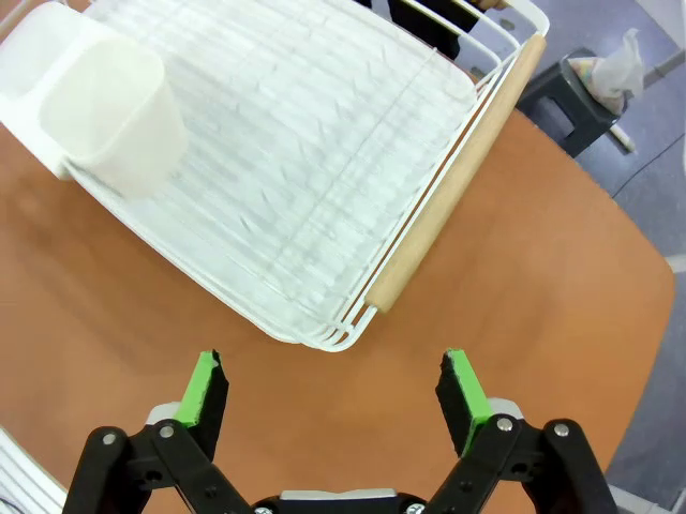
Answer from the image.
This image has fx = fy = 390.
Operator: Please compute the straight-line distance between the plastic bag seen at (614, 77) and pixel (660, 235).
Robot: approx 71.5 cm
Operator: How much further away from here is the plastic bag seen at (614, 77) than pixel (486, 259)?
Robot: Depth difference is 49.0 cm.
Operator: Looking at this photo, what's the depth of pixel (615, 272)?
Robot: 35.2 cm or so.
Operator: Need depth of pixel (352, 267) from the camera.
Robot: The depth is 31.4 cm.
